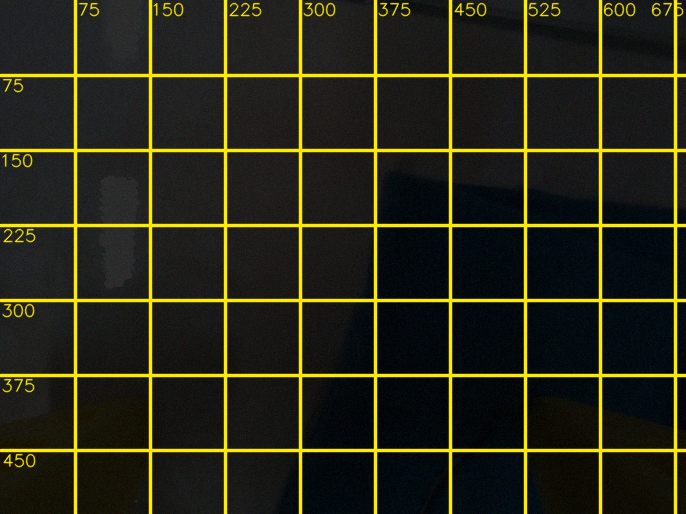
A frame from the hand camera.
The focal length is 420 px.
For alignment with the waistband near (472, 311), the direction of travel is right.
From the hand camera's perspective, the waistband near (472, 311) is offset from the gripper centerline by 0.023 m up.
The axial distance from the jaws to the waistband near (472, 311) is 0.007 m.
